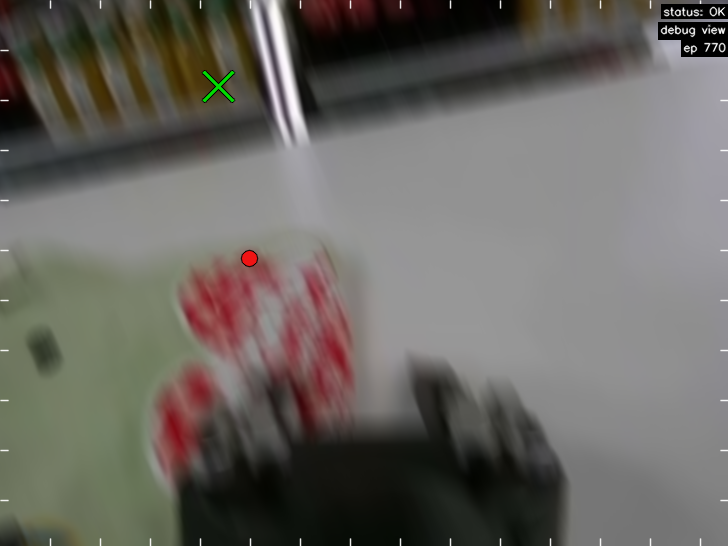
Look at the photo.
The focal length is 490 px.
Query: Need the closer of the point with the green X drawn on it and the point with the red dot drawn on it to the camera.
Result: The point with the red dot drawn on it is in front.
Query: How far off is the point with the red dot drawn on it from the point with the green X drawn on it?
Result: Best guess: 78.0 centimetres.
